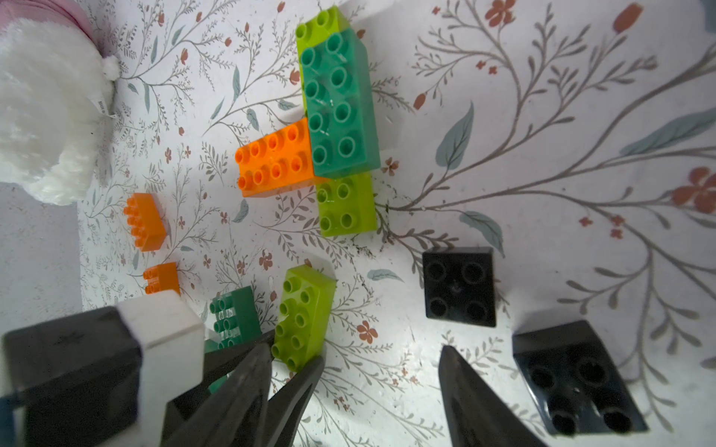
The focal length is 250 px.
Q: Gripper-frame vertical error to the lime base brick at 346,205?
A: The gripper's vertical error to the lime base brick at 346,205, expressed in its own frame, is 1.1 in up.
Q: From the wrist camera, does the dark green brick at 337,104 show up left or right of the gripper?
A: left
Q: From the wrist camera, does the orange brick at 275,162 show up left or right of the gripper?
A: left
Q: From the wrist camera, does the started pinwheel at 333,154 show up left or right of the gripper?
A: left
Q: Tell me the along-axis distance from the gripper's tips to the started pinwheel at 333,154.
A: I'd say 2.7 in.
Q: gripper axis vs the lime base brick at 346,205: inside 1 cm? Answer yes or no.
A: No.
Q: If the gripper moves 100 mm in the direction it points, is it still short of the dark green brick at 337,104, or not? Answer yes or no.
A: No.
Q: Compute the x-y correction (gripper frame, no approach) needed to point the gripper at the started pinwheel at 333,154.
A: Go 0.5 in to the left and 2.3 in up.
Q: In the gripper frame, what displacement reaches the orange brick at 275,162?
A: The hand-frame displacement from the fingertips to the orange brick at 275,162 is 2.0 in to the left, 1.9 in up and 3.5 in forward.
